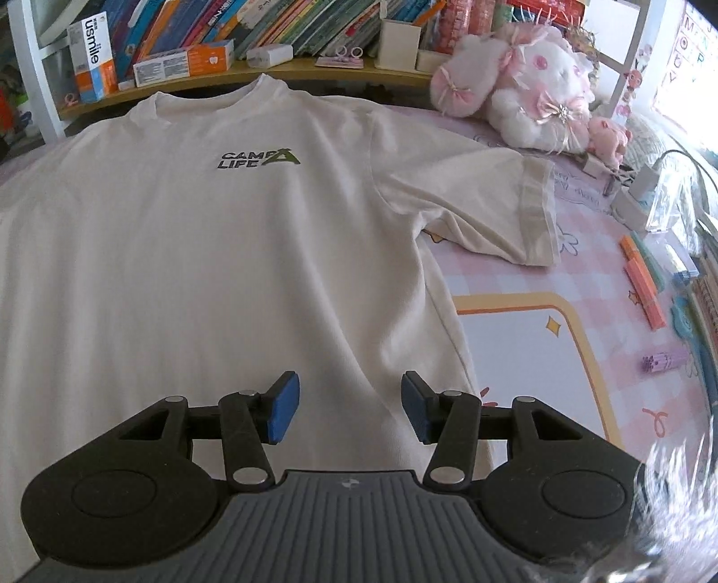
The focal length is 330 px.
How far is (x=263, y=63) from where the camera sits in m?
0.36

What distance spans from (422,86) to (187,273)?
0.39 metres

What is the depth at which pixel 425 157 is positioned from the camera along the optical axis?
0.30 meters

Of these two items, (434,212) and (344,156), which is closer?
(434,212)

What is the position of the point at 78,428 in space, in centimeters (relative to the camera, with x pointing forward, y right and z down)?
(13.7, -15.5, 7.6)

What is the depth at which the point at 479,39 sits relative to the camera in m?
0.32

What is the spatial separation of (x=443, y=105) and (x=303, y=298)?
0.34 metres

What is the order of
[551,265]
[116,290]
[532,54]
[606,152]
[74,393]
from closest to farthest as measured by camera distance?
[74,393] < [116,290] < [551,265] < [532,54] < [606,152]

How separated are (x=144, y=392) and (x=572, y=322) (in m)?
0.28

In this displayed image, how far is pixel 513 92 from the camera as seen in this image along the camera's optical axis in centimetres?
31.0

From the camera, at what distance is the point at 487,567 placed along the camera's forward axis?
33mm

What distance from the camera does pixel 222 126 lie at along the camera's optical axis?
325mm

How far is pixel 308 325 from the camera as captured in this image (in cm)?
18.6

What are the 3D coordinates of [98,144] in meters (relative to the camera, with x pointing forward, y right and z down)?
(0.319, -0.331, -0.204)

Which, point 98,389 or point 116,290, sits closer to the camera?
point 98,389

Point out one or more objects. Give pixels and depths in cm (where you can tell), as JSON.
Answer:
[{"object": "bookshelf", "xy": [251, 40], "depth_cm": 37.1}, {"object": "pink checked cover", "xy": [604, 287], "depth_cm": 23.1}, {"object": "white T-shirt", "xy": [214, 251], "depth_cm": 21.5}, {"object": "charger", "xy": [646, 188]}]

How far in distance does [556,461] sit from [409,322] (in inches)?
5.46

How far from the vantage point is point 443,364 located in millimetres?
176
